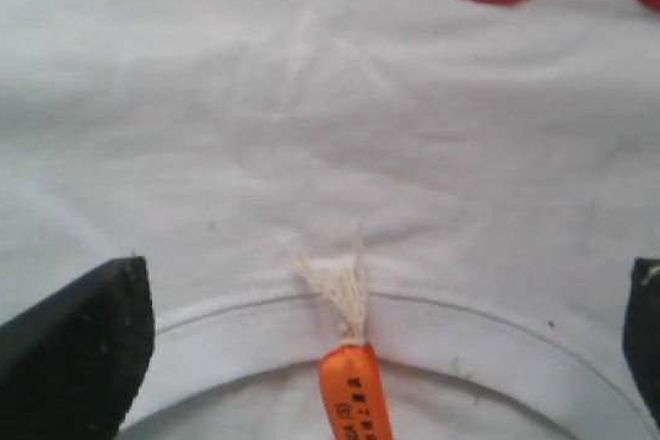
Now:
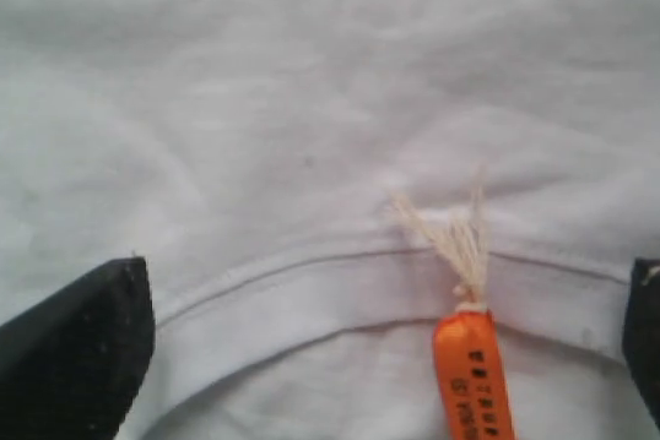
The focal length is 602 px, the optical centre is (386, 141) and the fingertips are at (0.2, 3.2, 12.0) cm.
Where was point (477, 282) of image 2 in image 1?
[357, 319]
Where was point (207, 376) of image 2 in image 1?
[133, 416]
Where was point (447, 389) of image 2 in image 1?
[333, 414]
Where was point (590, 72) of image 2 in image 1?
[441, 143]
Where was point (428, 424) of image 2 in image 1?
out of view
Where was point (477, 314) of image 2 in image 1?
[355, 346]
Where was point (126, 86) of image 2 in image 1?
[48, 165]
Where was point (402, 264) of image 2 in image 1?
[298, 308]
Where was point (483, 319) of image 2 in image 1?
[361, 350]
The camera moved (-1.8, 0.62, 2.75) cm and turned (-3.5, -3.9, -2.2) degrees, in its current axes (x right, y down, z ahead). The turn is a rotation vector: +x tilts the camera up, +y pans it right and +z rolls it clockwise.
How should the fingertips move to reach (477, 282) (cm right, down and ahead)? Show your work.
In image 1: (357, 319)
Lens distortion: small
Without the rotation = (357, 319) rotated by (3.5, 3.9, 2.2) degrees = (392, 279)
Parallax in x = 392 - 477 = -85 px
Pixels from centre = 392 - 386 = 6 px
Depth = (focal length * move right - pixels from centre * move ahead) / parallax = (602 * (-1.8) - 6 * 2.75) / (-85) = (-1083.6 - 16.5) / (-85) = -1100.1 / (-85) = 12.9 cm
Right of the camera = (x - centre x) * depth / focal length = (477 - 386) * 12.9 / 602 = 2.0 cm
Down from the camera = (y - centre y) * depth / focal length = (282 - 141) * 12.9 / 602 = 3.0 cm
Offset = (right, down, depth) - fingertips = (2.0, 3.0, 12.9) - (0.2, 3.2, 12.0) = (1.8, -0.2, 0.9) cm
Would the fingertips close on that exact spot? maybe
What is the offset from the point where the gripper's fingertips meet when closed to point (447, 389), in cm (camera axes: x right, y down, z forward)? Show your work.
In image 1: (333, 414)
Lens distortion: small
Without the rotation = (333, 414) rotated by (3.5, 3.9, 2.2) degrees = (365, 368)
Parallax in x = 365 - 447 = -82 px
Pixels from centre = 365 - 386 = -21 px
Depth = (focal length * move right - pixels from centre * move ahead) / parallax = (602 * (-1.8) - (-21) * 2.75) / (-82) = (-1083.6 - (-57.75)) / (-82) = -1025.85 / (-82) = 12.5 cm
Right of the camera = (x - centre x) * depth / focal length = (447 - 386) * 12.5 / 602 = 1.3 cm
Down from the camera = (y - centre y) * depth / focal length = (389 - 141) * 12.5 / 602 = 5.1 cm
Offset = (right, down, depth) - fingertips = (1.3, 5.1, 12.5) - (0.2, 3.2, 12.0) = (1.1, 1.9, 0.5) cm
Would the fingertips close on that exact spot? no
